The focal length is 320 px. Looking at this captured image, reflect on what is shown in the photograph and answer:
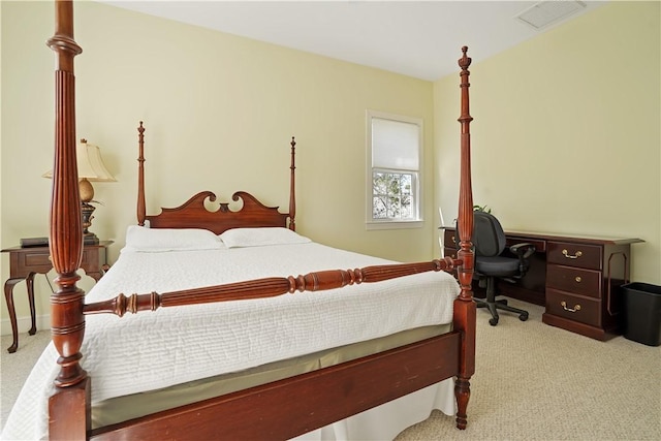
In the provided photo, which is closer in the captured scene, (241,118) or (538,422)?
(538,422)

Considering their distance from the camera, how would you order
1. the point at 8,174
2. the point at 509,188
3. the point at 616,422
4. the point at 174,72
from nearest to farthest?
the point at 616,422, the point at 8,174, the point at 174,72, the point at 509,188

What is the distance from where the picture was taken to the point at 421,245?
4320 mm

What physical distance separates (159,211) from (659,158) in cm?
410

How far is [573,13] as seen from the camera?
2.85 metres

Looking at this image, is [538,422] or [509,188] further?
[509,188]

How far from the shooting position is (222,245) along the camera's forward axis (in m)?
2.55

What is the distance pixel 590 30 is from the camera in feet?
9.29

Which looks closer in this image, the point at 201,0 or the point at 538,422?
the point at 538,422

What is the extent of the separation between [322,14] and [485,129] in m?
2.21

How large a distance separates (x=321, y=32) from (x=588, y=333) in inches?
135

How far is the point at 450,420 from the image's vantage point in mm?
1505

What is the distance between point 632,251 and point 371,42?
300 centimetres

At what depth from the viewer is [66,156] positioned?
2.39 ft

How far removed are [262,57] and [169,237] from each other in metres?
2.07

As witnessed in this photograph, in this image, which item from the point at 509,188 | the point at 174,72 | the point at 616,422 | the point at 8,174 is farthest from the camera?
the point at 509,188

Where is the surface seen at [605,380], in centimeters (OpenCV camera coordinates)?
(156, 91, 182)

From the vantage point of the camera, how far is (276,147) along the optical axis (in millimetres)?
3363

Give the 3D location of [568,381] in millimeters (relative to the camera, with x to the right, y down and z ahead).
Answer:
(1344, 910, 1816)

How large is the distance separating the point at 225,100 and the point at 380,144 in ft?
6.15

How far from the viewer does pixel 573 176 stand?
296 centimetres

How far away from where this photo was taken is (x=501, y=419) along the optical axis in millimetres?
1499

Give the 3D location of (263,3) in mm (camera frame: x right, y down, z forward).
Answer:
(-558, -1816, 2693)
